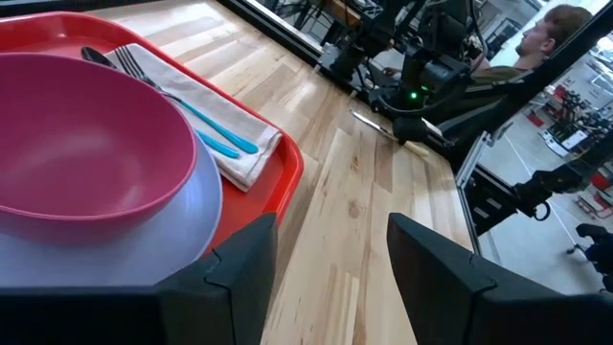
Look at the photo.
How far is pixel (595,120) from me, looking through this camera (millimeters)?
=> 3884
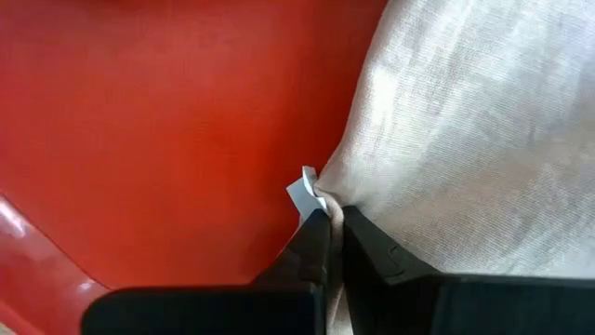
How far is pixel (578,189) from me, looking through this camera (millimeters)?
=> 94
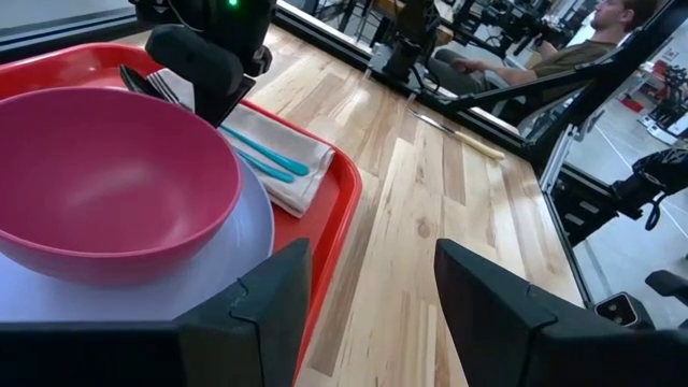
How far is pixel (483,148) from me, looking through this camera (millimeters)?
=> 688
